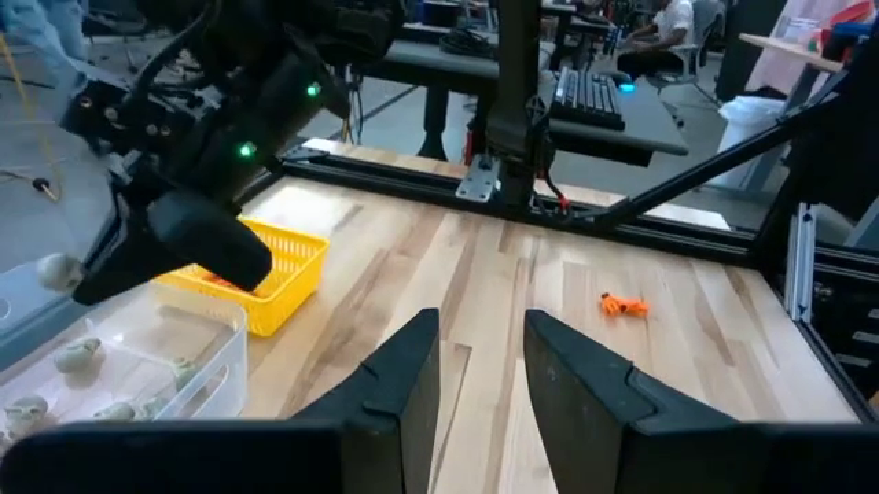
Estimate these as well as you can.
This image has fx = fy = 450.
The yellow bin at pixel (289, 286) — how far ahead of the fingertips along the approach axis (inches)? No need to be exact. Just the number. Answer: 11
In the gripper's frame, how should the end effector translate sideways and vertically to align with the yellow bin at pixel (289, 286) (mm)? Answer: left 152, then down 113
